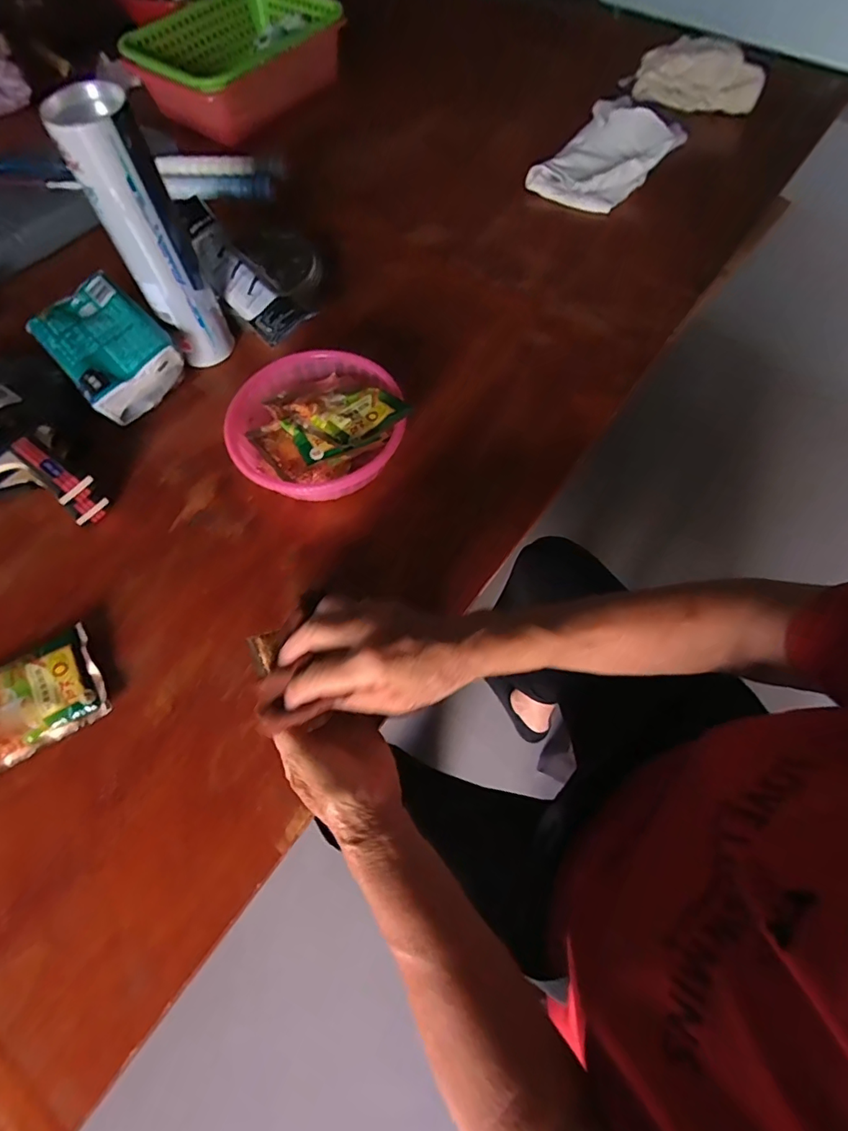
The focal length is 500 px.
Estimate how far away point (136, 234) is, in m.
0.456
